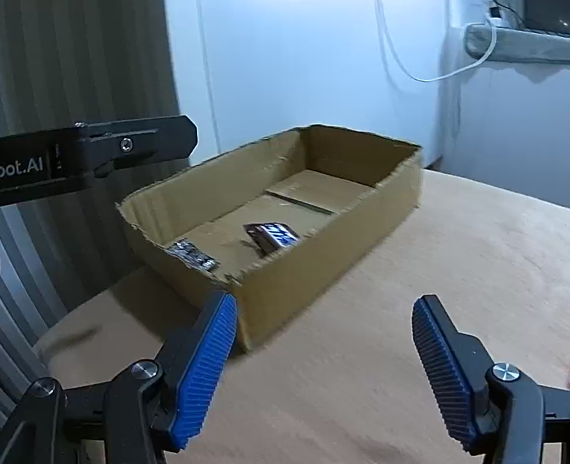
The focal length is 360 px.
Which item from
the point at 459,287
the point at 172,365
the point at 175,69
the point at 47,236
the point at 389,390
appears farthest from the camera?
the point at 47,236

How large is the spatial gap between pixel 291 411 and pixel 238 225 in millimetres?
211

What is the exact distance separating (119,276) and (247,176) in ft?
0.824

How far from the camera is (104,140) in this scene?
110mm

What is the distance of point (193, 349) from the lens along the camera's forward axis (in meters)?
0.088

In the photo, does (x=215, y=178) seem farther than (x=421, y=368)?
Yes

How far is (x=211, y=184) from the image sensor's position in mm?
367

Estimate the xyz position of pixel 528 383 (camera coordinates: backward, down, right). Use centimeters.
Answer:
(-6.4, 3.6, 5.4)

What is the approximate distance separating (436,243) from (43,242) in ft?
1.479

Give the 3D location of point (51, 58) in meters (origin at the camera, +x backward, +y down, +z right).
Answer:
(-0.320, -0.191, -0.277)

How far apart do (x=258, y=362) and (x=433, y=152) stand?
72.6 centimetres

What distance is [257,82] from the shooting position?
382 millimetres

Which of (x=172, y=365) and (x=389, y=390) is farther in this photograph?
(x=389, y=390)

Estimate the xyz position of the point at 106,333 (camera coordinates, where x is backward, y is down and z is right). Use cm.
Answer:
(-25.6, 8.1, -14.2)

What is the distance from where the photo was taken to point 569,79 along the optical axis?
0.517m

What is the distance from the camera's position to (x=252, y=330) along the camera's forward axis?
8.73 inches

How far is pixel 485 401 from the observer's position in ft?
0.213

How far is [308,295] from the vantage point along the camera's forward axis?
255mm

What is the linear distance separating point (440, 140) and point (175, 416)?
86.2 cm

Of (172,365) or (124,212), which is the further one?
(124,212)

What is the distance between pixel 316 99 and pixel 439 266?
28.9 cm

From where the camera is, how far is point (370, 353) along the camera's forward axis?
0.215 metres

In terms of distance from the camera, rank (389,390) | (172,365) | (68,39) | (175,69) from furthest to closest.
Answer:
(68,39), (175,69), (389,390), (172,365)
